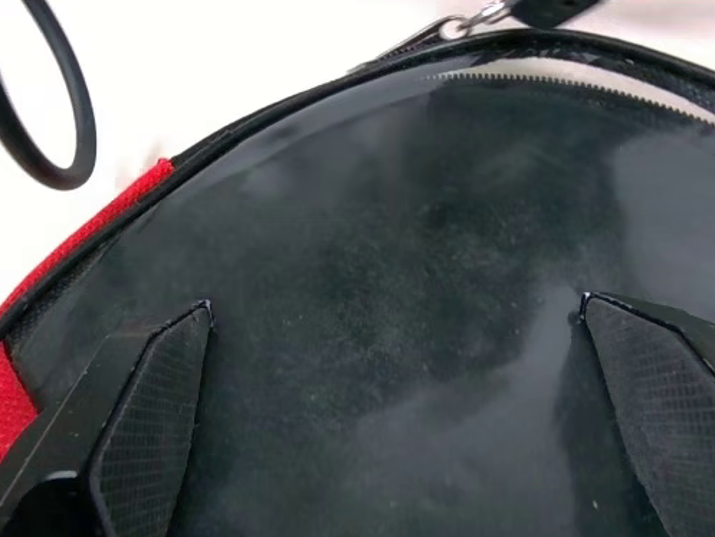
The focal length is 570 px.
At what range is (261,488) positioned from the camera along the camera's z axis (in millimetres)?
90

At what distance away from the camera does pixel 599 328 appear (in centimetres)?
9.5

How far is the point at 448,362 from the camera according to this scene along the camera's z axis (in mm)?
100

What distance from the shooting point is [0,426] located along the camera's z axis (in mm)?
90

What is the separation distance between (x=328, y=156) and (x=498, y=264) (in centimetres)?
4.3

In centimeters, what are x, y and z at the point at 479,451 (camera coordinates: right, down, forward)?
(2.0, 2.9, 9.2)

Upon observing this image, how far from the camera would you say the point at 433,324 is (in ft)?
0.340

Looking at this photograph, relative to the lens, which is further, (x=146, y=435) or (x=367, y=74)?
(x=367, y=74)

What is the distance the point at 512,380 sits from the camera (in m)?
0.098

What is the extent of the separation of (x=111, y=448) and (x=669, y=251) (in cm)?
10.2

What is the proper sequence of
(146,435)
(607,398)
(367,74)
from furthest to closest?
1. (367,74)
2. (607,398)
3. (146,435)

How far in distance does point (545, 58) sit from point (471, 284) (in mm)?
61

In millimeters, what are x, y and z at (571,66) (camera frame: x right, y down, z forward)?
(49, -46, 131)

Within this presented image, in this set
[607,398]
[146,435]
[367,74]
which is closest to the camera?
[146,435]

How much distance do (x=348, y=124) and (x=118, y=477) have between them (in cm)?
8.9

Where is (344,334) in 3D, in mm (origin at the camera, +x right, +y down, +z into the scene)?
(-2, 12, 103)

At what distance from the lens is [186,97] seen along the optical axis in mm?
161

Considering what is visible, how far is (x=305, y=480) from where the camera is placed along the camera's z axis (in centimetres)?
9.0

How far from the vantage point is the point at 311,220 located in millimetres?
116

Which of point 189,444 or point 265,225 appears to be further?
point 265,225

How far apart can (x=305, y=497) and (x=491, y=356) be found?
0.039 m

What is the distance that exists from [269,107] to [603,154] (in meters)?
0.074

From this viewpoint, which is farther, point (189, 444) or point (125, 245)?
point (125, 245)
